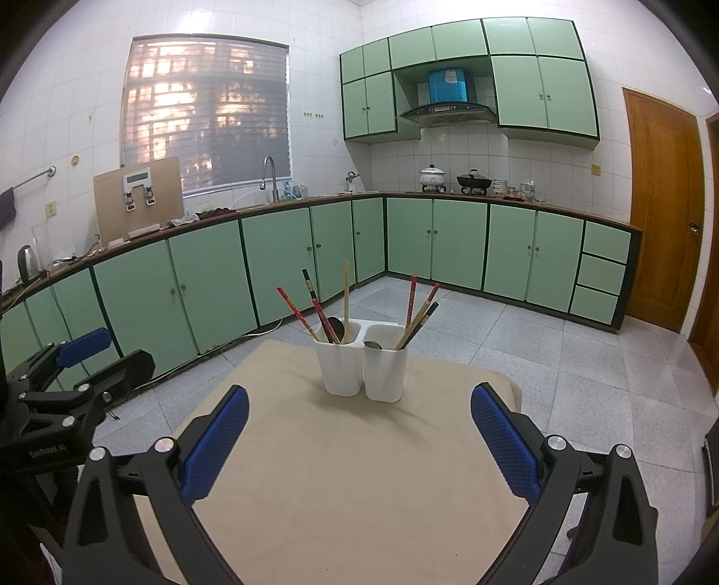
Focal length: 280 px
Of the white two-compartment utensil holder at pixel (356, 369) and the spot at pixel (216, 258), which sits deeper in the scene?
spot at pixel (216, 258)
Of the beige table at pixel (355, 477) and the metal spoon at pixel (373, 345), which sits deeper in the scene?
metal spoon
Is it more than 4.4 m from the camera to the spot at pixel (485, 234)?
no
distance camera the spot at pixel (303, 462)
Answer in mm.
348
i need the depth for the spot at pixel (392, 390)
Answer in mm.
444
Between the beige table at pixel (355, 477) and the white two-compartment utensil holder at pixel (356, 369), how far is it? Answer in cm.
18
